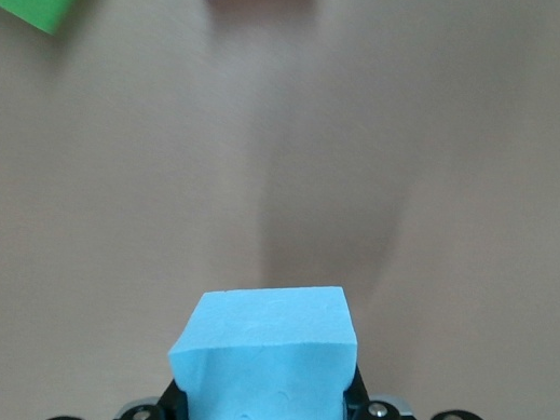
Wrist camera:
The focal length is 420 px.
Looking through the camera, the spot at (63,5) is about 22 cm away.
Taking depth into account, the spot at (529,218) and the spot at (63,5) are 28 cm apart.
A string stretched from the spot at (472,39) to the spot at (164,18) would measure 17 cm.
